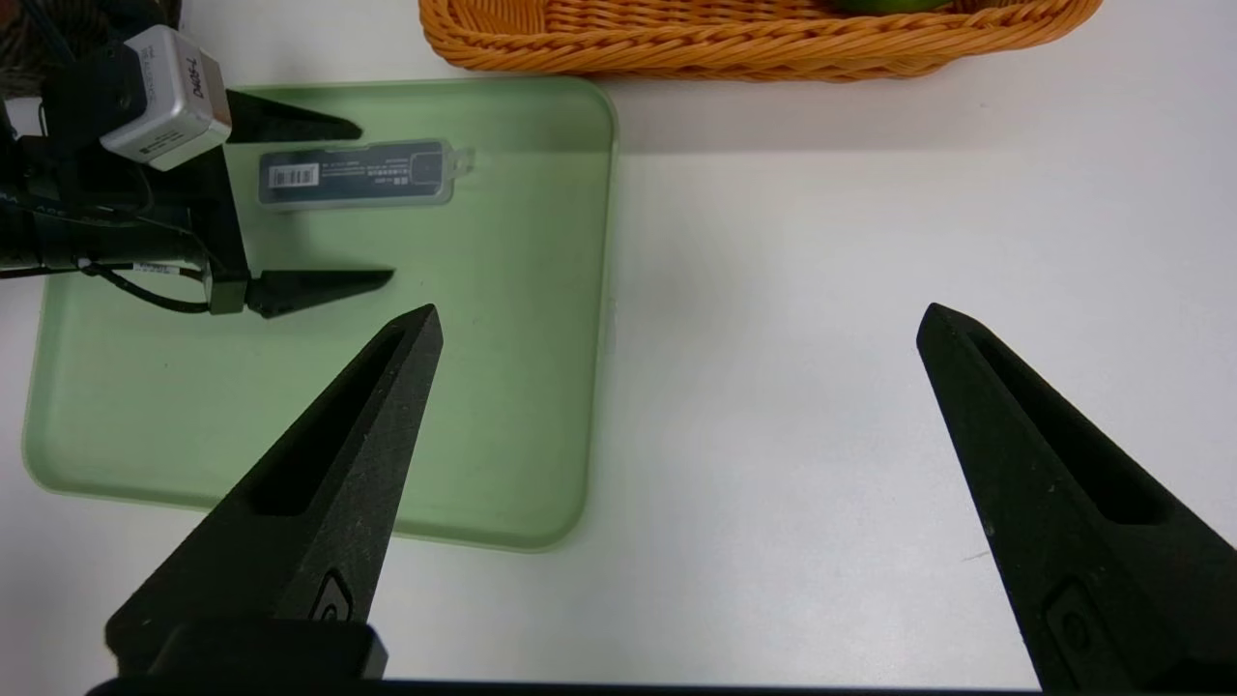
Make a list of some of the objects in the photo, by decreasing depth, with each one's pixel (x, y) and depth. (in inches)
1. green plastic tray: [130, 399], 15.9 in
2. small gray plastic case: [423, 171], 14.4 in

